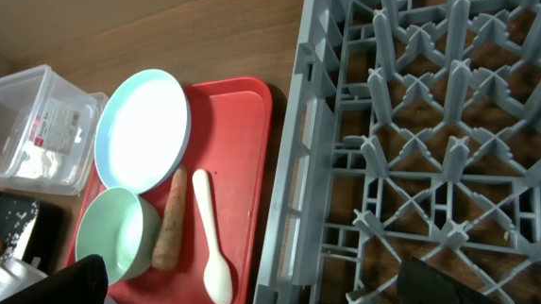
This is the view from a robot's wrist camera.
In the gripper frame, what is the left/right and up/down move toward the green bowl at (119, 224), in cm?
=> left 18.2 / down 18.3
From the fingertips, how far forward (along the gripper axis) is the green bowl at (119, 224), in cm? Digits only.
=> 26.8
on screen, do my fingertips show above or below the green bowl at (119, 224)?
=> below
